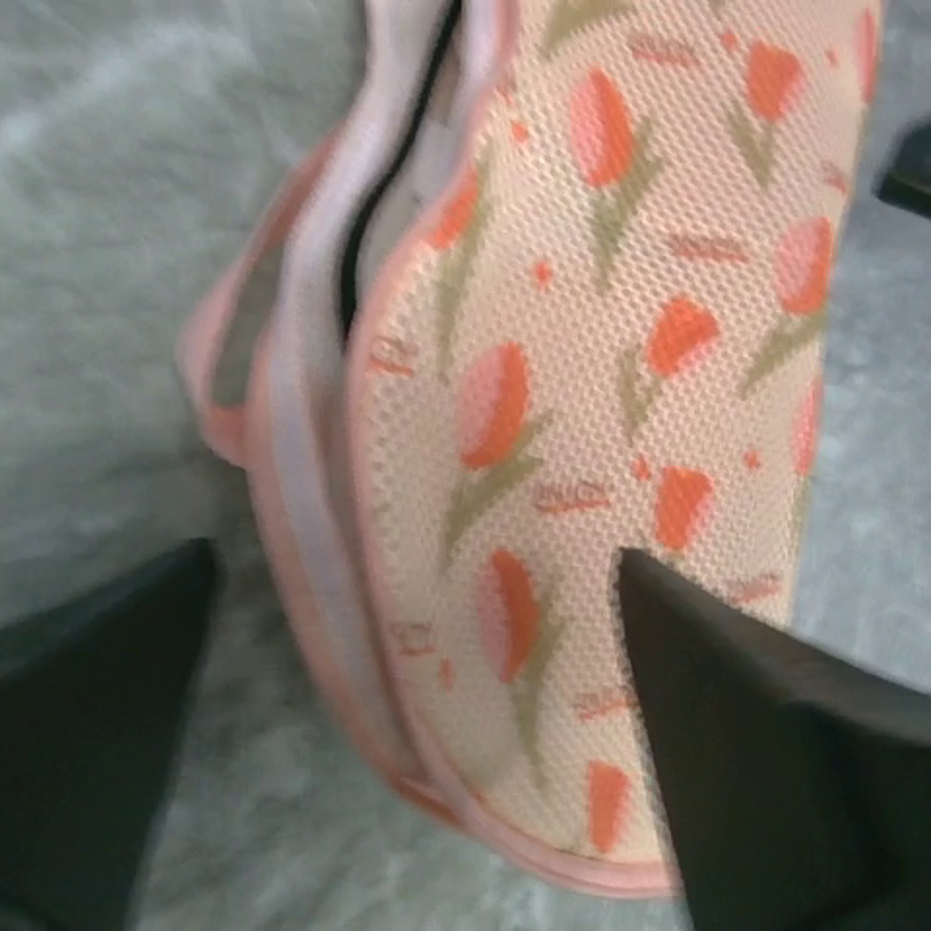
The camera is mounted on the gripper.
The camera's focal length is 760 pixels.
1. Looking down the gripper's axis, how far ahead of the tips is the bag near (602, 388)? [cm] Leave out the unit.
5.3
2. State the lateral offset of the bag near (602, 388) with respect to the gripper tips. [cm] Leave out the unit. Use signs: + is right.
4.4
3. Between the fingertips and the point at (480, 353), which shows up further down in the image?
the fingertips
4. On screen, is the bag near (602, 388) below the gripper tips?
no
